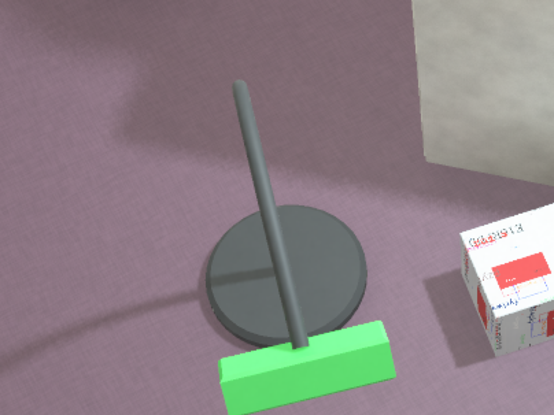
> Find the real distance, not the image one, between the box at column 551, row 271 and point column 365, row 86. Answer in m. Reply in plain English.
About 0.29 meters, straight-line.
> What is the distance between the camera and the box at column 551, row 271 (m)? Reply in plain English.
1.18 meters, roughly.
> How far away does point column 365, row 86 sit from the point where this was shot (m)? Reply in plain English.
Somewhere near 1.39 meters.
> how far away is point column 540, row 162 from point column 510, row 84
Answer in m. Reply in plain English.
0.11 meters or so.
